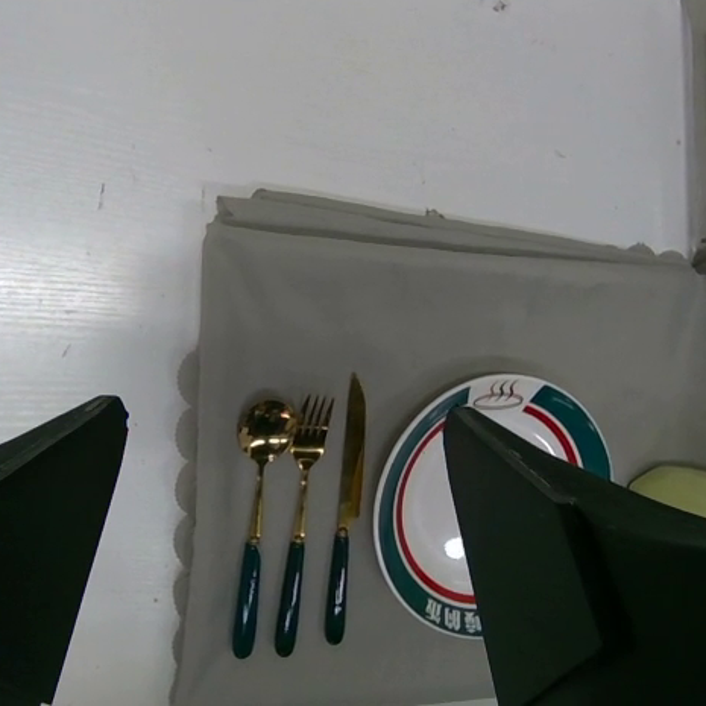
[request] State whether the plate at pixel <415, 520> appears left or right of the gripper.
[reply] right
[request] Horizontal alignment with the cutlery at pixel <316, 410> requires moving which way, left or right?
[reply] right
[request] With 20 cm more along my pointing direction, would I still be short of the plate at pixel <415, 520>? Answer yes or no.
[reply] no
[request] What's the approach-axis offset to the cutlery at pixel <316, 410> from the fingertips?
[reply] 14.5 cm
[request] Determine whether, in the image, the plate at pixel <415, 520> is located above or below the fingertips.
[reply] below
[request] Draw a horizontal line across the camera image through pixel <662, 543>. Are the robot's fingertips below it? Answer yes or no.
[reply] no
